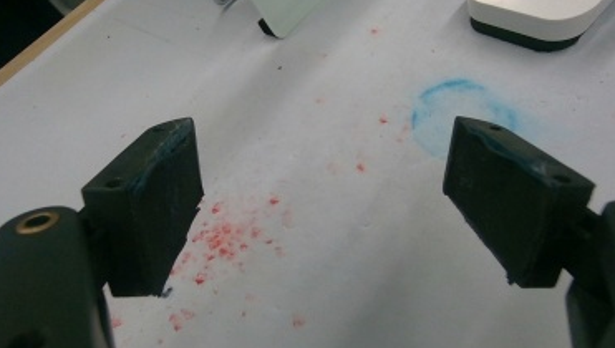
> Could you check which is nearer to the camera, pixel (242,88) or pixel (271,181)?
Pixel (271,181)
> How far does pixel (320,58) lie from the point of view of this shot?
0.23 metres
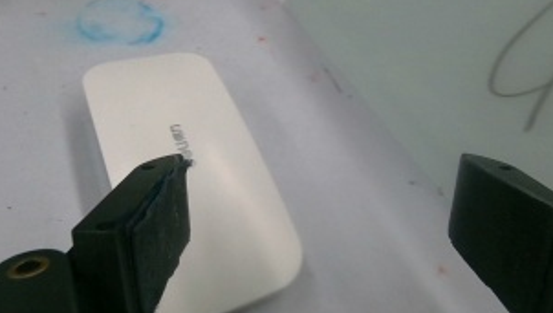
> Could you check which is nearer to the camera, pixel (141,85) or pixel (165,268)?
Pixel (165,268)
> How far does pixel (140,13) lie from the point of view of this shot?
0.25 metres
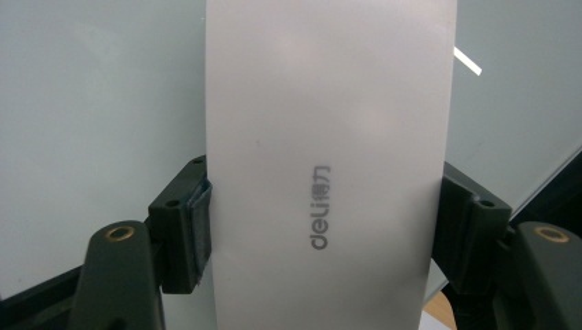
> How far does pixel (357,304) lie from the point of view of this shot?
0.09 metres
